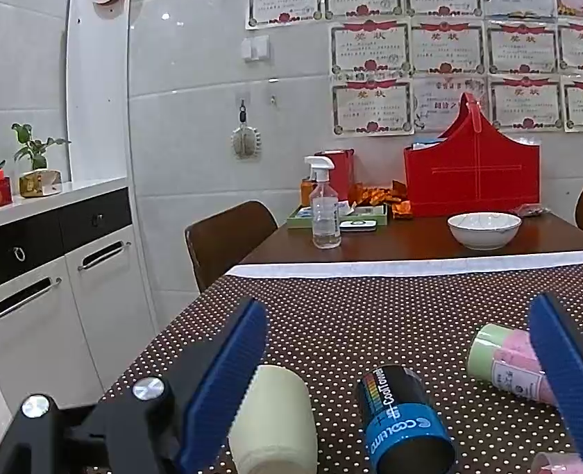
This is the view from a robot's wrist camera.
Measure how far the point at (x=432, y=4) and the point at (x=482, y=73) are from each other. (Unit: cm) around 30.9 centimeters
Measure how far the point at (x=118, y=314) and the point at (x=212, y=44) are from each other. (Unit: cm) around 107.4 centimeters
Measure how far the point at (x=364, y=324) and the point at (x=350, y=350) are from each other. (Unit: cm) around 7.8 centimeters
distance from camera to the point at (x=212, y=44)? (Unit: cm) around 148.5 centimeters
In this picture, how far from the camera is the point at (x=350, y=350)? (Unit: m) around 0.551 meters
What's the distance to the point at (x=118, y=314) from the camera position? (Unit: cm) around 155.7 centimeters
